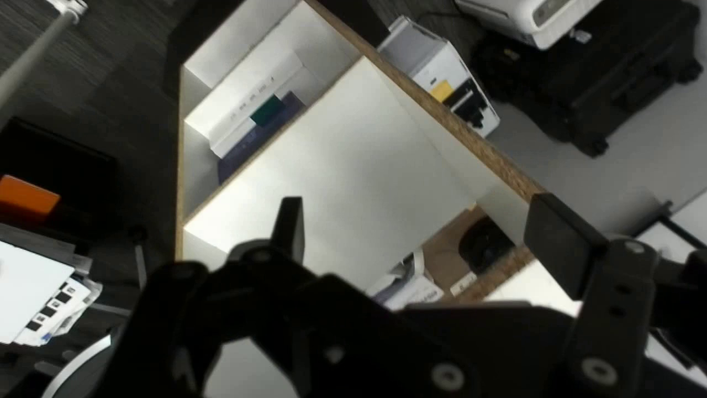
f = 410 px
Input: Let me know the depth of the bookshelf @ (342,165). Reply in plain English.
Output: The distance from the camera to the bookshelf @ (342,165) is 49 cm.
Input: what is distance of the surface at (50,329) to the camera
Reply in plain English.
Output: In this image, the depth of the surface at (50,329) is roughly 110 cm.
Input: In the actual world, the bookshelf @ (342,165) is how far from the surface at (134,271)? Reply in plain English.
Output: The bookshelf @ (342,165) and the surface at (134,271) sit about 176 cm from each other.
